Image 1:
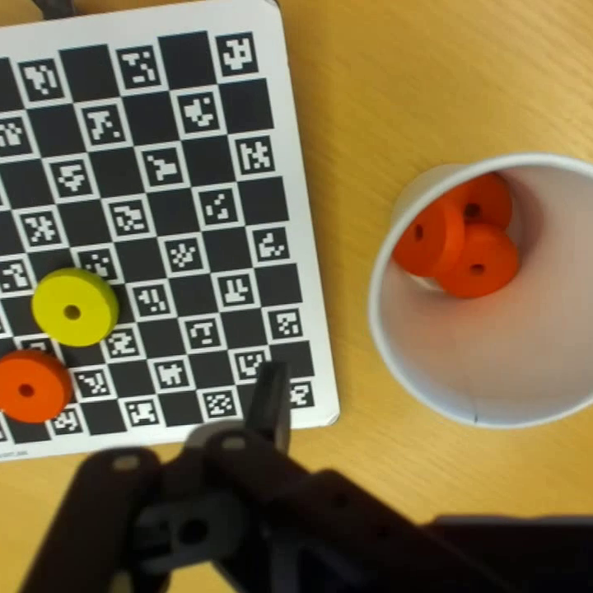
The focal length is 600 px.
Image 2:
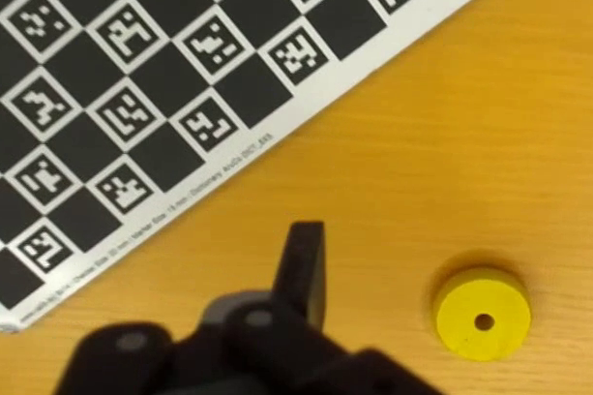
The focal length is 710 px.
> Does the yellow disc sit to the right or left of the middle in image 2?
right
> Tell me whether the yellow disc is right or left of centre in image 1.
left
